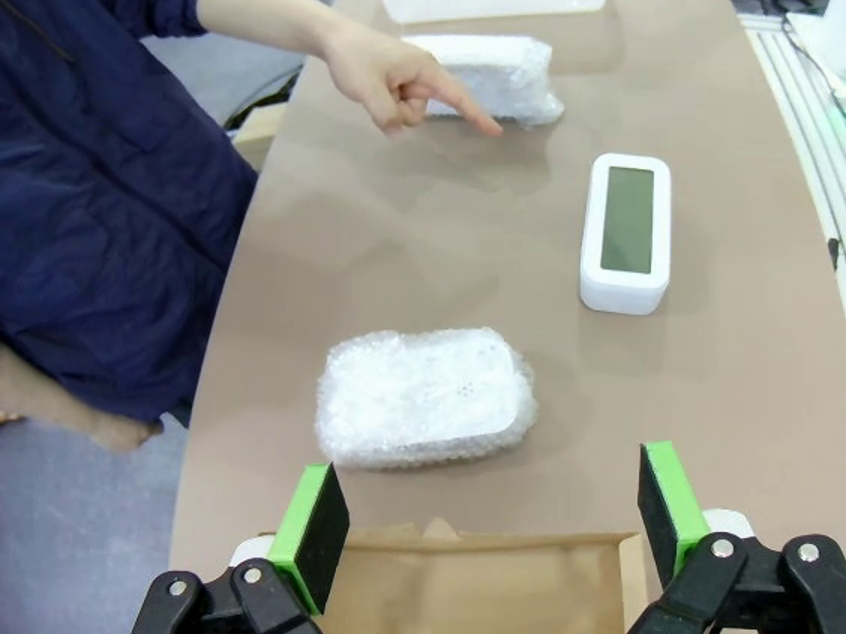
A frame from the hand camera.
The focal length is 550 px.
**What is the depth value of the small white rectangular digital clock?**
about 0.419 m

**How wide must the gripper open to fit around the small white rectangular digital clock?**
about 0.070 m

